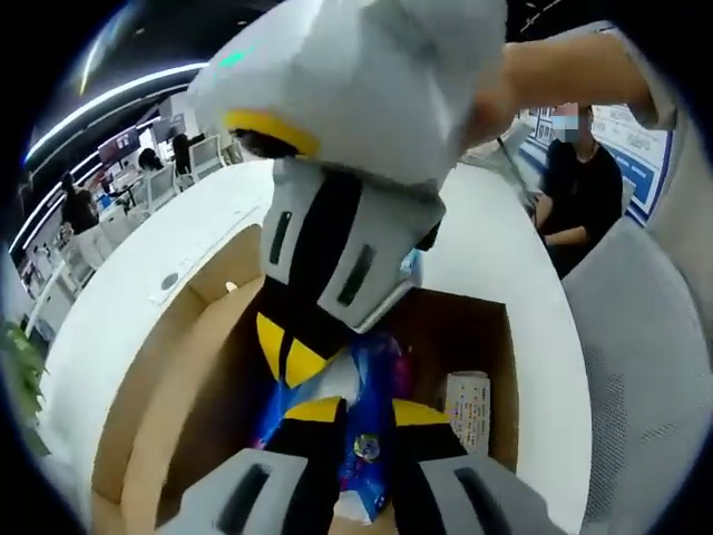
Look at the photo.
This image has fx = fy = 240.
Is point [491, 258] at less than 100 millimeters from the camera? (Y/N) N.
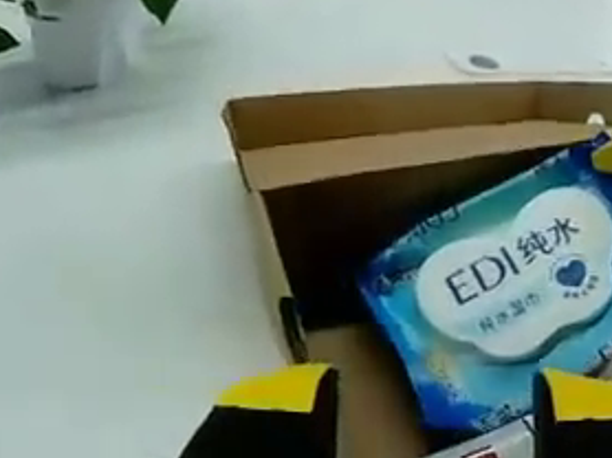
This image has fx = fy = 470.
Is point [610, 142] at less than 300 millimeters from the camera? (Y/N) Y.
